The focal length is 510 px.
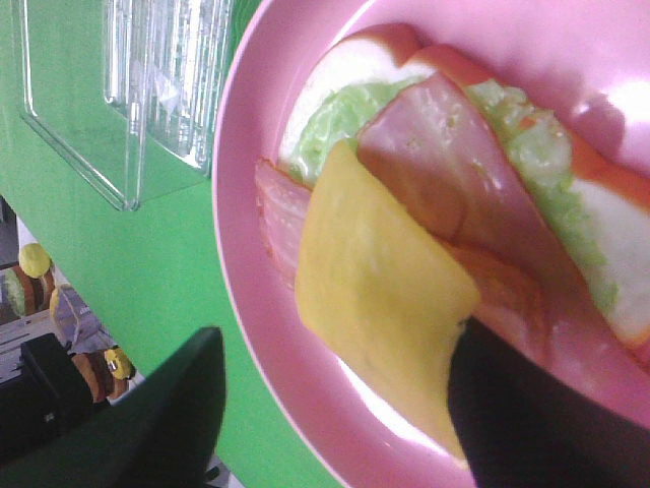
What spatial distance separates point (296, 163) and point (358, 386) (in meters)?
0.102

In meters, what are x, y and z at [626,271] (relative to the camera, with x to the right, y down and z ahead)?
(0.074, 0.011, 0.125)

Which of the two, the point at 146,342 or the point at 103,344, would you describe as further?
the point at 103,344

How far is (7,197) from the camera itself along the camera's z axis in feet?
1.765

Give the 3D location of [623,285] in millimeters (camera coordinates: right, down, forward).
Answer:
(73, 15, 126)

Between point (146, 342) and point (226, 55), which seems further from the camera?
point (146, 342)

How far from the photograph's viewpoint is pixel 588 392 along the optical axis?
0.442ft

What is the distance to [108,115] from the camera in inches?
12.63

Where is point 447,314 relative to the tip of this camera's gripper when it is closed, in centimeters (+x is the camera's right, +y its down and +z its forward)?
(3.0, -0.9, 0.5)

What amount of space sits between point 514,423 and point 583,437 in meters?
0.016

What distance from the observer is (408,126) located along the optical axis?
146mm

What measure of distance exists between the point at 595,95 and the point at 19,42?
0.298 metres

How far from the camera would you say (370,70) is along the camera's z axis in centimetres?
15.9

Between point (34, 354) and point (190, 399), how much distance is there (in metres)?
0.450

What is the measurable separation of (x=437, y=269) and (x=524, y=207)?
2.8cm

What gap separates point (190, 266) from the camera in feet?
1.039

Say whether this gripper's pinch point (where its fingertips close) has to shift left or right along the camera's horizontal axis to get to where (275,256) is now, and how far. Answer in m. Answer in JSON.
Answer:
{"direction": "left", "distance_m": 0.020}

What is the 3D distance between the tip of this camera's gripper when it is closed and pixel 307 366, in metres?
0.114

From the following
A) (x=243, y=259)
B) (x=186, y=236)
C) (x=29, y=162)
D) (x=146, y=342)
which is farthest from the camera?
(x=29, y=162)

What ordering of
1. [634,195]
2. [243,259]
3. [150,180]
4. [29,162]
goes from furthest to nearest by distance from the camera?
[29,162] → [150,180] → [243,259] → [634,195]

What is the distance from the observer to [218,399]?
0.390 ft

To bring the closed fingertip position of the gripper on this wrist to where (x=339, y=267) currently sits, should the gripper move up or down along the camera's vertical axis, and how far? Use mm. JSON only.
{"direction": "up", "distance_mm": 19}

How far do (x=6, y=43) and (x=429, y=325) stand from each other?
1.509ft

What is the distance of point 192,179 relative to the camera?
27.5cm

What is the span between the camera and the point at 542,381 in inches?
3.44

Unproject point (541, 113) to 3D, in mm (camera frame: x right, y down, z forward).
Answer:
(54, -28, 127)
